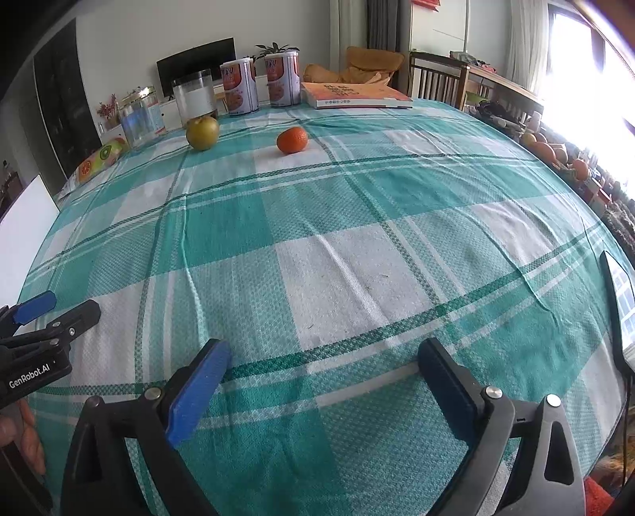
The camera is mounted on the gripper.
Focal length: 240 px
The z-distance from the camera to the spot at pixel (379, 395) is 0.098m.
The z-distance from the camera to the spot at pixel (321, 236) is 0.162m.
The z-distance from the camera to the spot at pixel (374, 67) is 1.517m.
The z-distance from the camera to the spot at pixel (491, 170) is 0.236m.
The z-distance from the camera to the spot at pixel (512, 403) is 0.054m.
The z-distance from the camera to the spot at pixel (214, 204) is 0.191m.
